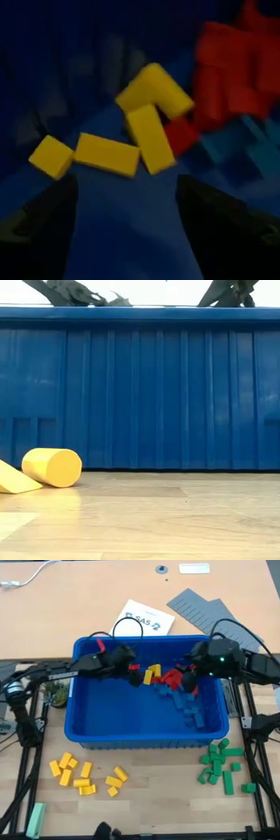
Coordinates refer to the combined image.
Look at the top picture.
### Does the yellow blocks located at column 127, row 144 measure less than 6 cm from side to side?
Yes

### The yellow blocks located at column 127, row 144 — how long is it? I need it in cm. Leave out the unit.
6.2

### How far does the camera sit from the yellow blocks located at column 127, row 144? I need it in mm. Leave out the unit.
268

